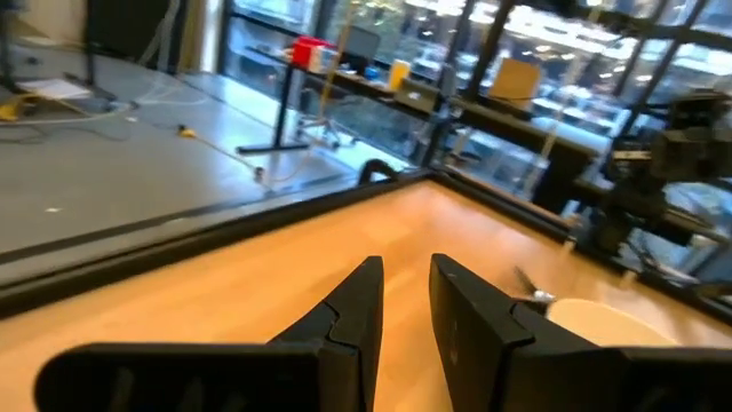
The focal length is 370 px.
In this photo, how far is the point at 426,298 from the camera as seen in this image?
0.43 meters

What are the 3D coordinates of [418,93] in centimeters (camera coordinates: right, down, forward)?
(26.8, -64.4, 204.4)

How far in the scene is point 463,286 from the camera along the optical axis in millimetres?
82

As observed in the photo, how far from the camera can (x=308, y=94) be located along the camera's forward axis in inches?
157.13

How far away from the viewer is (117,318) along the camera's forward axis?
294 mm

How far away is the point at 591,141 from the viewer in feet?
3.40

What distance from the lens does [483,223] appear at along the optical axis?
0.68 metres

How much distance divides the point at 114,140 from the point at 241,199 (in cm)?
104.4

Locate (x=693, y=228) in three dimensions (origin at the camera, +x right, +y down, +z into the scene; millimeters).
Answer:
(757, 43, 855)

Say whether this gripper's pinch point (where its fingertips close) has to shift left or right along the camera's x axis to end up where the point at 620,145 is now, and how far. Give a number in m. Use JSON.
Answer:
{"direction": "right", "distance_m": 0.340}

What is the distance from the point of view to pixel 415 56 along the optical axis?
345.7cm

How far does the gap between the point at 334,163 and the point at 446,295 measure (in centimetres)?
335.9

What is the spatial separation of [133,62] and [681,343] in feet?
17.03

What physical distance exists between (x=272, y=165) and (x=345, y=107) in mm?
1339

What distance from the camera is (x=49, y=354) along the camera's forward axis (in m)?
0.26

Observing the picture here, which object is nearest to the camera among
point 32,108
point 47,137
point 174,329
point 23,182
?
point 174,329

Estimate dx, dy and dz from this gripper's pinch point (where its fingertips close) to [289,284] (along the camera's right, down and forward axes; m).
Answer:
(-0.093, 0.058, 0.276)

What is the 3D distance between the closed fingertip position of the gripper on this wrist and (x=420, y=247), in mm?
430

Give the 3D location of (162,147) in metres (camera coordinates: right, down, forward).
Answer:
(-1.476, -0.449, 2.630)

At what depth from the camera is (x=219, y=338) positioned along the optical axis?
30.6cm

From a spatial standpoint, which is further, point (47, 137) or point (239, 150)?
point (239, 150)

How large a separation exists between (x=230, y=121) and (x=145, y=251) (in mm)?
3491

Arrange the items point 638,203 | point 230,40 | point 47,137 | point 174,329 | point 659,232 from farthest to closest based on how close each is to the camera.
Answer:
1. point 230,40
2. point 47,137
3. point 659,232
4. point 638,203
5. point 174,329

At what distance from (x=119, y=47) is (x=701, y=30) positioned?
17.421 ft

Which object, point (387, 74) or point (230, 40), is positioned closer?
point (387, 74)

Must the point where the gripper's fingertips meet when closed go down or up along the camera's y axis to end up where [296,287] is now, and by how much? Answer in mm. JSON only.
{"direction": "down", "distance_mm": 62}

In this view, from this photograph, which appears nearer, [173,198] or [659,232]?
[659,232]
